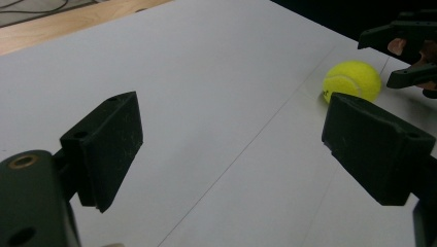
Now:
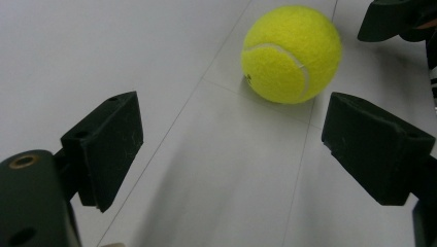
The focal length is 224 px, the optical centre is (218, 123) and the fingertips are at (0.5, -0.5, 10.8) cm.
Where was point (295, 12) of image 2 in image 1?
[358, 63]
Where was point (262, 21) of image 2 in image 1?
[340, 64]
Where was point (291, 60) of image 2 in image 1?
[353, 84]
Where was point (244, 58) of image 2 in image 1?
[326, 81]
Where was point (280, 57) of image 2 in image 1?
[348, 82]
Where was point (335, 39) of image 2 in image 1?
[377, 80]
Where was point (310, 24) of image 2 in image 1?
[365, 70]
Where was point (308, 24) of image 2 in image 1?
[364, 69]
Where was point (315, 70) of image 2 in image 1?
[365, 91]
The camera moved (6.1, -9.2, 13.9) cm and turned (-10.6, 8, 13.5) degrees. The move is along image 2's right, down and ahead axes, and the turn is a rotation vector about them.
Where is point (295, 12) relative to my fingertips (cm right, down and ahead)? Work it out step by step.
In image 1: (358, 63)
Lens distortion: small
Corrected for the turn = (358, 63) rotated by (10.6, -8, -13.5) degrees = (305, -7)
Disparity in y = -7 - 12 = -19 px
Pixels from centre = -7 - 123 = -130 px
Depth = (focal length · move down - pixels from centre · move ahead) / disparity = (224 · (-9.2) - (-130) · 13.9) / (-19) = (-2060.8 - (-1807)) / (-19) = -253.8 / (-19) = 13.4 cm
Right of the camera = (x - centre x) · depth / focal length = (295 - 218) · 13.4 / 224 = 4.6 cm
Down from the camera = (y - centre y) · depth / focal length = (12 - 123) · 13.4 / 224 = -6.6 cm
From the fingertips = (right, down, depth) - fingertips = (4.6, -6.6, 13.4) - (0.5, -0.5, 10.8) = (4.1, -6.1, 2.6) cm
Would closing now pinch that exact spot? no
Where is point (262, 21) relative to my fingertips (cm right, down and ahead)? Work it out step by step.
In image 1: (340, 64)
Lens distortion: small
Corrected for the turn = (340, 64) rotated by (10.6, -8, -13.5) degrees = (288, -2)
Disparity in x = 288 - 262 = 26 px
Pixels from centre = 288 - 218 = 70 px
Depth = (focal length · move right - pixels from centre · move ahead) / disparity = (224 · 6.1 - 70 · 13.9) / 26 = (1366.4 - 973) / 26 = 393.4 / 26 = 15.1 cm
Right of the camera = (x - centre x) · depth / focal length = (262 - 218) · 15.1 / 224 = 3.0 cm
Down from the camera = (y - centre y) · depth / focal length = (21 - 123) · 15.1 / 224 = -6.9 cm
From the fingertips = (right, down, depth) - fingertips = (3.0, -6.9, 15.1) - (0.5, -0.5, 10.8) = (2.5, -6.4, 4.3) cm
Would closing now pinch that exact spot? no
